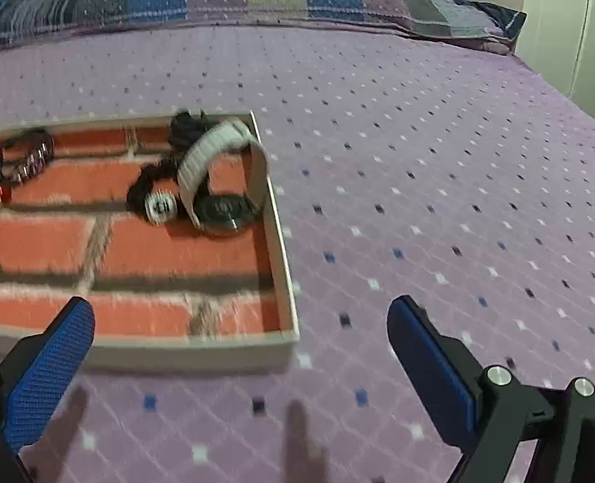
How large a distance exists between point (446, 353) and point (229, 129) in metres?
0.183

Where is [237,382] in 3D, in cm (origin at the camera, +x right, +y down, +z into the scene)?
(-2.8, 7.2, 17.1)

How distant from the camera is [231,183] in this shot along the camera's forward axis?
0.957 feet

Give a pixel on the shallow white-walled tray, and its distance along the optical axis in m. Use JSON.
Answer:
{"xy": [249, 271], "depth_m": 0.226}

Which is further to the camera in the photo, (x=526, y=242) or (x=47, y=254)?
(x=526, y=242)

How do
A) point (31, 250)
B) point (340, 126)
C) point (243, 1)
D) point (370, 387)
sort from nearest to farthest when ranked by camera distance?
1. point (370, 387)
2. point (31, 250)
3. point (340, 126)
4. point (243, 1)

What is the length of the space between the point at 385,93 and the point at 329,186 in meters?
0.274

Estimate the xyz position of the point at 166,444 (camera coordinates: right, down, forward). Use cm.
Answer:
(-5.6, 9.7, 14.0)

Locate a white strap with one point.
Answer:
(215, 168)

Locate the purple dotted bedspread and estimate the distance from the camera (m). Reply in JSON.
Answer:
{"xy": [412, 191], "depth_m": 0.317}

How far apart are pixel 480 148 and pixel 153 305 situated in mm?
412

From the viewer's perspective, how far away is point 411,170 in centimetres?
34.2

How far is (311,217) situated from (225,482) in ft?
0.639

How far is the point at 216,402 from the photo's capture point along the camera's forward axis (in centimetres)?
16.1

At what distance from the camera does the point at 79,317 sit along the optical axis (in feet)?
0.304

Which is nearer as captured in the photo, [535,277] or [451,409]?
[451,409]

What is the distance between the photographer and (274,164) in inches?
12.74

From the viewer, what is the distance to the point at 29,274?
19.0cm

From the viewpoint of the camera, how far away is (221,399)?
16.3 cm

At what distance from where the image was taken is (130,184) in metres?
0.259
